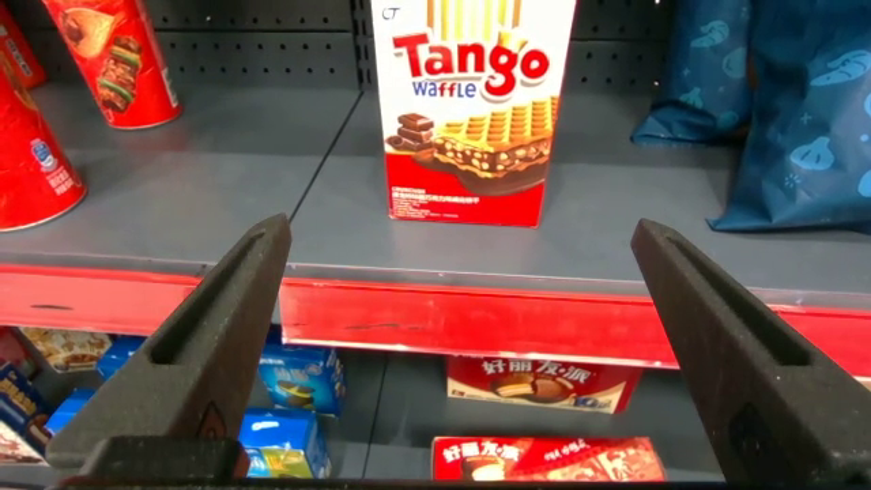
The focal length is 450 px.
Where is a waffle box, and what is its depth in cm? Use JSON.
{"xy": [468, 110], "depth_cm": 26.8}
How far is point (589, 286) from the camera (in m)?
0.258
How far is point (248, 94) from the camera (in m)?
0.490
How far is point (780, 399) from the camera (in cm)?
7.0
